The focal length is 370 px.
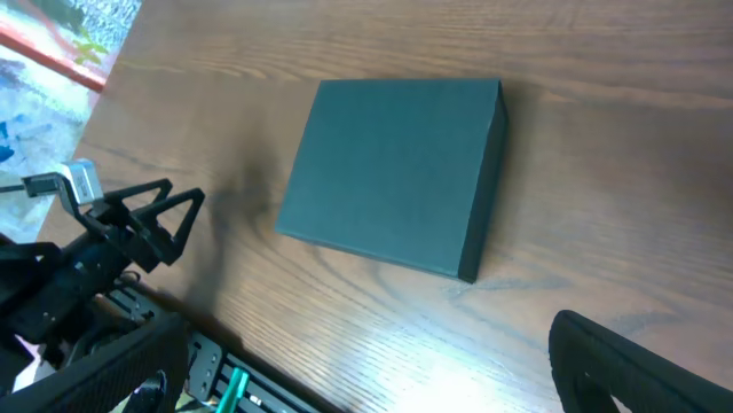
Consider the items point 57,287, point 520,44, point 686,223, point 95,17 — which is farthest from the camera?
point 95,17

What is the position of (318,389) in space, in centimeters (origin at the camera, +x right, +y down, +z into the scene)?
(-5.0, 21.1, 42.3)

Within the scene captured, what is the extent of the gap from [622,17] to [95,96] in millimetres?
1027

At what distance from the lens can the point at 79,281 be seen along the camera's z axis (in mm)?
369

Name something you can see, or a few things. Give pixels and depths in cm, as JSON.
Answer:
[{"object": "red-edged sheet", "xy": [69, 47], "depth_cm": 80.9}, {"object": "container", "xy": [395, 172], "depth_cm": 35.4}]

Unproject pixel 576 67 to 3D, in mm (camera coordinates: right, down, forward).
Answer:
(223, -143, 385)

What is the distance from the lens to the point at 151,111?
72.9 cm

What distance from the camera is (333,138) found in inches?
15.66

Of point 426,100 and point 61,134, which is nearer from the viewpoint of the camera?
point 426,100

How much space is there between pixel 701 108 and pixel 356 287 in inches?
14.69

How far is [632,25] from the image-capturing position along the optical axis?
37.0 centimetres

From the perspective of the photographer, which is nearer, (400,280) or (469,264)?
(469,264)

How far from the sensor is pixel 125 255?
0.38 metres

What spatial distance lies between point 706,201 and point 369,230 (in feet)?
0.94

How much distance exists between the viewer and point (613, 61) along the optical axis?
0.37 metres

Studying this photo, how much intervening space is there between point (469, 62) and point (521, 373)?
0.34m

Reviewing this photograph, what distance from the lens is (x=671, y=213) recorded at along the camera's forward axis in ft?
1.04

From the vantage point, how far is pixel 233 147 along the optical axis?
1.943ft
